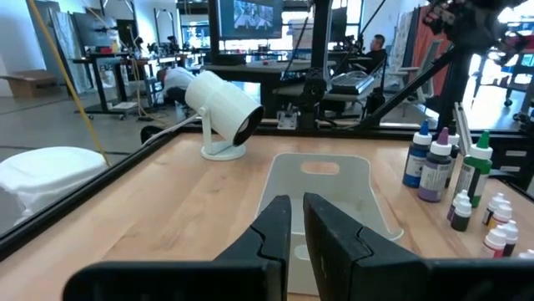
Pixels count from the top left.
Operator: Which half of the frame is the worse place to drop a tool that must not touch the bottle @ x=435, y=174, left or right? Return JSON.
Robot: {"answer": "right"}
Operator: If I draw an arrow from the white cap @ x=421, y=139 to the gripper, does it point right or left? Return JSON.
Robot: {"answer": "left"}
